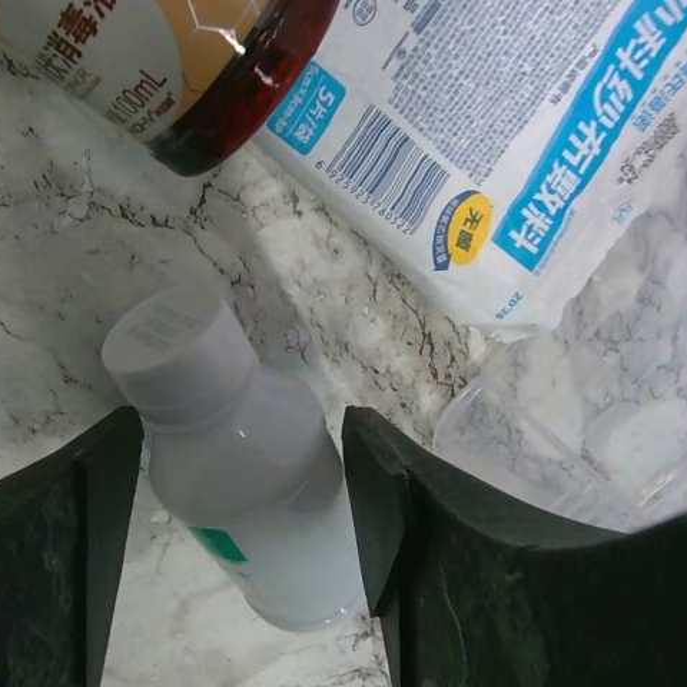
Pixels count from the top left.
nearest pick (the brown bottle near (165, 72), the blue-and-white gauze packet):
The brown bottle.
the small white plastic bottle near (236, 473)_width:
42 mm.
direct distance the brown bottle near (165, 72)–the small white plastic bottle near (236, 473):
80 mm.
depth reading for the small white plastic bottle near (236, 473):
122 mm.
